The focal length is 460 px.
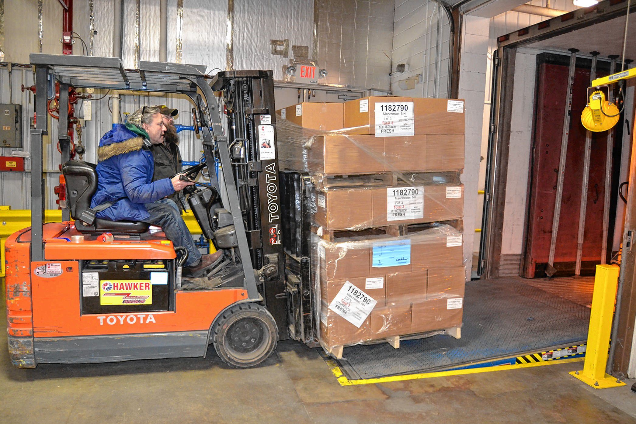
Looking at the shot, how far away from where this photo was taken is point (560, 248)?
793cm

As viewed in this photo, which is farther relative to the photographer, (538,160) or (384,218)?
(538,160)

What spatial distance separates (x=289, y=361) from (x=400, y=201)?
1867 millimetres

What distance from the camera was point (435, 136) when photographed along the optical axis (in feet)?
15.0

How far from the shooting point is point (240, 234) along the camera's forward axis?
13.7 feet

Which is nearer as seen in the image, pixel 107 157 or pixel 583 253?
pixel 107 157

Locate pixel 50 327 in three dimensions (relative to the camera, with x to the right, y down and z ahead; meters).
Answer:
(-2.21, 0.95, 3.84)

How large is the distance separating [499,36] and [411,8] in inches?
63.7

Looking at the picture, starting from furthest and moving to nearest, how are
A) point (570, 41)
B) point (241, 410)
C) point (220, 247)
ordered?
point (570, 41) > point (220, 247) > point (241, 410)

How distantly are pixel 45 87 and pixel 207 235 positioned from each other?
1.83 metres

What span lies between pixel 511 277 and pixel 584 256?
4.89 feet

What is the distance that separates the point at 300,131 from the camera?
4680 millimetres

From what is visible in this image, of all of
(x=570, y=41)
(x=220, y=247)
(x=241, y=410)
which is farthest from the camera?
(x=570, y=41)

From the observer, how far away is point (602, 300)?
13.7ft

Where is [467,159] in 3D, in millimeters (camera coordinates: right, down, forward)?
(2284, -797, 7078)

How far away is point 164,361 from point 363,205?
2.37 metres

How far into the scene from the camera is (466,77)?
271 inches

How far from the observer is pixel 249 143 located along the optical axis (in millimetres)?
4395

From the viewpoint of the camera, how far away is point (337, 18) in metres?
8.42

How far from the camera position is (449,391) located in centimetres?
395

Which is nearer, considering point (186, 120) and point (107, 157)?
point (107, 157)

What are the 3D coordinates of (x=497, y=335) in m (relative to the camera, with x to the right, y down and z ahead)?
(1.94, 1.33, 5.02)

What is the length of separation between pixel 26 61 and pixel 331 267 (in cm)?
615
